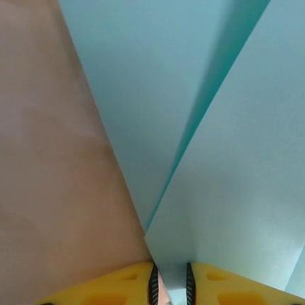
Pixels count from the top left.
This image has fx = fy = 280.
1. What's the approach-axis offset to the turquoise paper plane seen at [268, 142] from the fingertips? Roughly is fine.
roughly 10mm
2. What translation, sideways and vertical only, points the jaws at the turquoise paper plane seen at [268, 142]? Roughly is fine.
right 28mm, up 44mm
